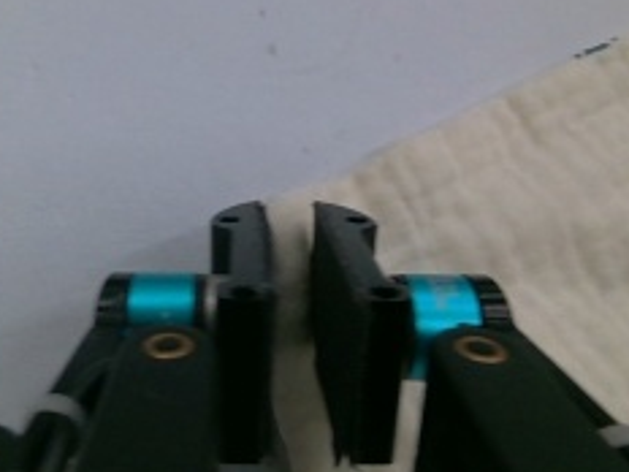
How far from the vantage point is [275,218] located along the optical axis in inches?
4.51

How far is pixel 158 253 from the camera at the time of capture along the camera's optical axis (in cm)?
11.2

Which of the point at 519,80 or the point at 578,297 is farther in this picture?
the point at 519,80

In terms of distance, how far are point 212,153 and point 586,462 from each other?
9.2 cm

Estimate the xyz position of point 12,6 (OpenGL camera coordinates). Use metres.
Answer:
(-0.071, 0.054, -0.130)

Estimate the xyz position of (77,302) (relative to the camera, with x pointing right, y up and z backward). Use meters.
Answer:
(-0.043, -0.012, -0.103)

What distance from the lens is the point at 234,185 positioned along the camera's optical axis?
0.405 feet

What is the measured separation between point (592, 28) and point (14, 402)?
179mm

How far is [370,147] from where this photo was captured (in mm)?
138

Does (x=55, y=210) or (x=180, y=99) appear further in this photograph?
(x=180, y=99)

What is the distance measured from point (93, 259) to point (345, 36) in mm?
87

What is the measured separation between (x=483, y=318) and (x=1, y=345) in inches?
3.07

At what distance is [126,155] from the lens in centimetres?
12.0

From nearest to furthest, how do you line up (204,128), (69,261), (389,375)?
1. (389,375)
2. (69,261)
3. (204,128)

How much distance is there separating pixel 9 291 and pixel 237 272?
2.00 inches

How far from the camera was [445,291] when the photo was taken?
0.084 metres

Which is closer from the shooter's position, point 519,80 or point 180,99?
point 180,99

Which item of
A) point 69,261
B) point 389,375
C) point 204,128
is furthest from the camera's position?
point 204,128

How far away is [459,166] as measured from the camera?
0.142 metres

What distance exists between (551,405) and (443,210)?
0.243 ft

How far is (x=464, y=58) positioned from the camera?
160mm

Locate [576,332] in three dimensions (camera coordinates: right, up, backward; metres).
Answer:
(0.052, -0.019, -0.128)

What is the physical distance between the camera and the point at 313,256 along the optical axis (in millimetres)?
100
